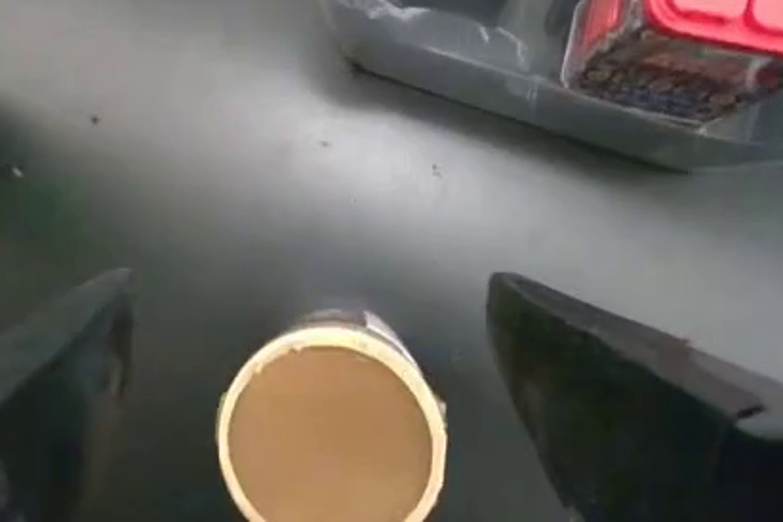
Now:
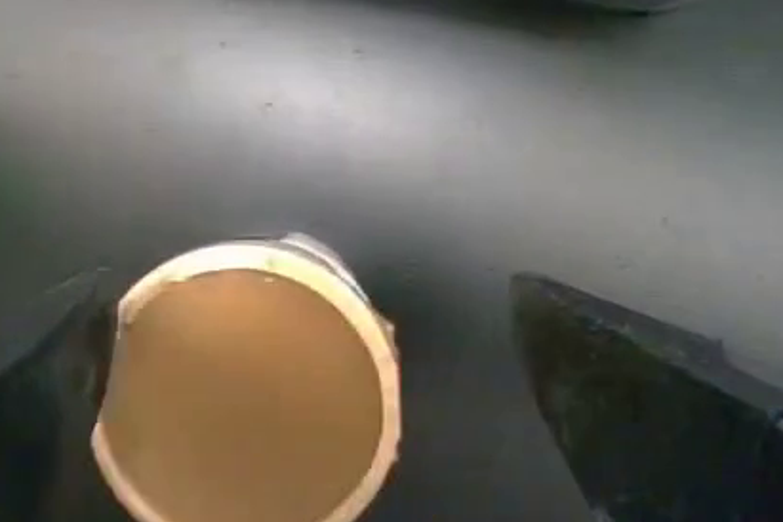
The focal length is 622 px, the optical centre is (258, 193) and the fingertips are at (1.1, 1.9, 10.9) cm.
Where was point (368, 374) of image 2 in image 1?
[424, 438]
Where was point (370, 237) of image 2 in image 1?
[430, 324]
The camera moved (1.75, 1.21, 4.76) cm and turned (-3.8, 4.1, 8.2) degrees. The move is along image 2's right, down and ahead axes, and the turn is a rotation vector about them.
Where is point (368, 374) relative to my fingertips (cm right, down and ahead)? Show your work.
In image 1: (424, 438)
Lens distortion: small
Corrected for the turn = (424, 438) rotated by (3.8, -4.1, -8.2) degrees = (403, 366)
Shift in x = 403 - 368 = 35 px
Pixels from centre = 403 - 258 = 145 px
Depth = (focal length · move right - pixels from centre · move ahead) / shift = (622 · 1.75 - 145 · 4.76) / 35 = (1088.5 - 690.2) / 35 = 398.3 / 35 = 11.4 cm
Right of the camera = (x - centre x) · depth / focal length = (368 - 258) · 11.4 / 622 = 2.0 cm
Down from the camera = (y - centre y) · depth / focal length = (374 - 193) · 11.4 / 622 = 3.3 cm
Offset = (right, down, depth) - fingertips = (2.0, 3.3, 11.4) - (1.1, 1.9, 10.9) = (0.9, 1.4, 0.5) cm
If I closed now, would that point be between the fingertips? maybe
